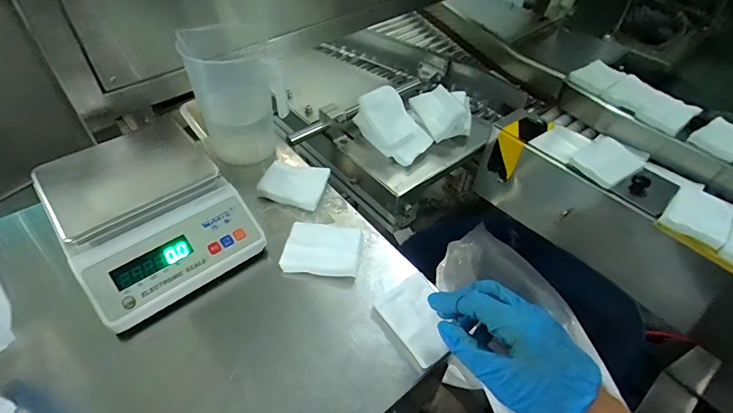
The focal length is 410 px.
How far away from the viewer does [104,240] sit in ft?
1.507

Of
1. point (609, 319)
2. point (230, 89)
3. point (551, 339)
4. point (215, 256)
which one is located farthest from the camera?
point (609, 319)

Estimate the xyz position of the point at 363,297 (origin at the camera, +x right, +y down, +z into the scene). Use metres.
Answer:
(-0.004, 0.106, 0.487)

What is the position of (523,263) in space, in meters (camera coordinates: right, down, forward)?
(0.313, 0.113, 0.828)

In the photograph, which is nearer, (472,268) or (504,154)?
(504,154)

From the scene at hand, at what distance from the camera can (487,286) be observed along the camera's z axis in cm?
39.2

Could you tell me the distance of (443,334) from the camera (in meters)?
0.384

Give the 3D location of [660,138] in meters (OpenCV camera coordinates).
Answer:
(0.485, -0.112, 0.683)

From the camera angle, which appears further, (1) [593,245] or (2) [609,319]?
(2) [609,319]

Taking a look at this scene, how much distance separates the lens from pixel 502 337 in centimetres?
35.5

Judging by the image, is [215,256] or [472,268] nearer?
[215,256]

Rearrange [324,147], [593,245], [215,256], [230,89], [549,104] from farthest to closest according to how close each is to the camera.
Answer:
[549,104] > [324,147] > [593,245] > [230,89] > [215,256]

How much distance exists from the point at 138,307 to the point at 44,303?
0.459 feet

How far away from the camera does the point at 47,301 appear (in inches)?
19.03

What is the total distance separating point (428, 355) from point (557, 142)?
0.411 metres

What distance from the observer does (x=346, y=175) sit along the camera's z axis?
71.8 centimetres

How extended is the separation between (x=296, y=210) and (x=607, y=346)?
1.095 meters

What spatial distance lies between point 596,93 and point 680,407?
0.968 m

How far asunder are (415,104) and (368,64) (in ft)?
0.828

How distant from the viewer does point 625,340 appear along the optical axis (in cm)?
117.5

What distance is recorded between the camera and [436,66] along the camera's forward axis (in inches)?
31.20

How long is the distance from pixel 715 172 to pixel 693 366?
28.61 inches

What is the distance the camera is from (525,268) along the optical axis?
0.812 metres
